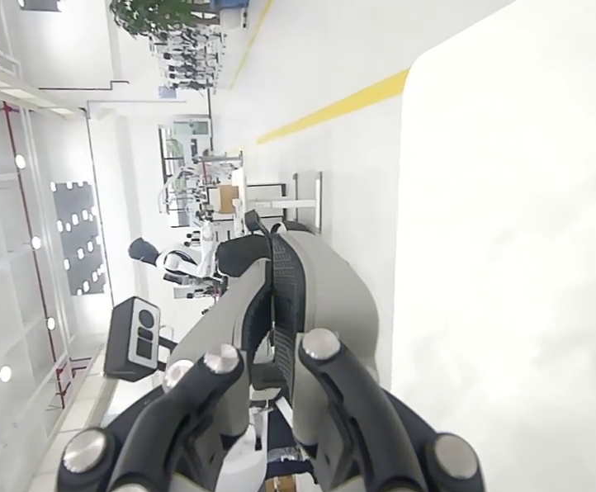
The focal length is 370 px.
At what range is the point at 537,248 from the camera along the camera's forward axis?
37.7 cm

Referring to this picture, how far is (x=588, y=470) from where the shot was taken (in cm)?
34.2

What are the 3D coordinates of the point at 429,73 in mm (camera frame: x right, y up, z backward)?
(175, 233, -522)

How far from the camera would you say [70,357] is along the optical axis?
648.6cm

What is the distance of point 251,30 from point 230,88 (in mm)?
1761

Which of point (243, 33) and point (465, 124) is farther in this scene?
point (243, 33)

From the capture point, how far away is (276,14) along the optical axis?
3.812 metres

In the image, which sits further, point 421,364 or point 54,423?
point 54,423

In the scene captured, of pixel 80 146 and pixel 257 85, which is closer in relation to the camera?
pixel 257 85

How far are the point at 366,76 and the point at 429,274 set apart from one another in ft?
6.043

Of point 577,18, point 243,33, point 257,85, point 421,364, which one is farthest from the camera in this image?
point 243,33

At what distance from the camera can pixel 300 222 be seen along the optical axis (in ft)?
11.074

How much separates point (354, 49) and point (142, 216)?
5.805m

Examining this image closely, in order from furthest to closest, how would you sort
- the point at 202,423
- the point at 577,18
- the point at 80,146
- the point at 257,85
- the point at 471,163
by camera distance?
the point at 80,146, the point at 257,85, the point at 471,163, the point at 577,18, the point at 202,423

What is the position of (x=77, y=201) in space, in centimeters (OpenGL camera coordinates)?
(-421.1, 82.7, -665.2)

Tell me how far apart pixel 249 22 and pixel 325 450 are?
18.713 feet

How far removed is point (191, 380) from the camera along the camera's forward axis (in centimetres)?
7.9

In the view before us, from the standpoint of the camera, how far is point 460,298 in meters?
0.489

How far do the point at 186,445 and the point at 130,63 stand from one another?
7826 millimetres

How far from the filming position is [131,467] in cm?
6.0

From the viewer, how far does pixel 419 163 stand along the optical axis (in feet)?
1.835

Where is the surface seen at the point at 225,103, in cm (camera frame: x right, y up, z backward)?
(-139.3, 265.5, -687.2)

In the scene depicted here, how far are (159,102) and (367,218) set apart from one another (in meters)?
6.103
